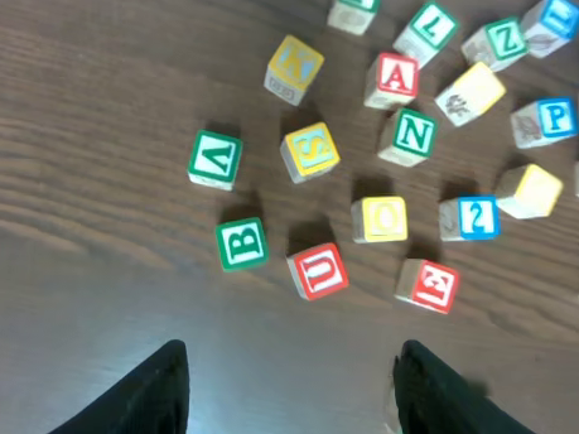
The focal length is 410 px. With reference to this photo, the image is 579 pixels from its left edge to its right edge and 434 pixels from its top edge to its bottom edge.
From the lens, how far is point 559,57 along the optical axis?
34.8 cm

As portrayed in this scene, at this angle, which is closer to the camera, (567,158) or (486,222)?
(486,222)

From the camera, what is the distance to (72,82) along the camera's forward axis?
285 millimetres

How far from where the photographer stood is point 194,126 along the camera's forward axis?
295mm

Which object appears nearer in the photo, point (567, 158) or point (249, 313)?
point (249, 313)

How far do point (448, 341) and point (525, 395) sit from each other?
3.03 inches

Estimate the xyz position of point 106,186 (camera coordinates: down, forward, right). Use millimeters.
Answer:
(-21, 282, -126)

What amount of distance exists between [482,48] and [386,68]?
0.285ft

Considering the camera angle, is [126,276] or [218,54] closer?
[126,276]

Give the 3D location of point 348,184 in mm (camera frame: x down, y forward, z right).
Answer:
(-24, 308, 44)

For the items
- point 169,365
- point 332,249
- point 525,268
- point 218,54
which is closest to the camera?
point 169,365

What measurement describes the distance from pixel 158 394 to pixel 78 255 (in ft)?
0.76

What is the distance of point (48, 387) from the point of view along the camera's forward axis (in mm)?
265

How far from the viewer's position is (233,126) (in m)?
0.30

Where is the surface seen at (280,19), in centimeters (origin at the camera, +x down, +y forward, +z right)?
(-15.1, 31.3, -0.7)

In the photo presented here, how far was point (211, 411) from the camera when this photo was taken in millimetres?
279

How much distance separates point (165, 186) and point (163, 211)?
1.8 cm

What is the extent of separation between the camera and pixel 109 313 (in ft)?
0.90

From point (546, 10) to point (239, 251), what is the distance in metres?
0.30

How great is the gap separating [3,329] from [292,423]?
7.98 inches

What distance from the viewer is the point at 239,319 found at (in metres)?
0.29

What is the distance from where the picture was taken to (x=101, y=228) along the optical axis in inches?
10.97

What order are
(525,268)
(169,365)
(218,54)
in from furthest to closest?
(525,268) → (218,54) → (169,365)
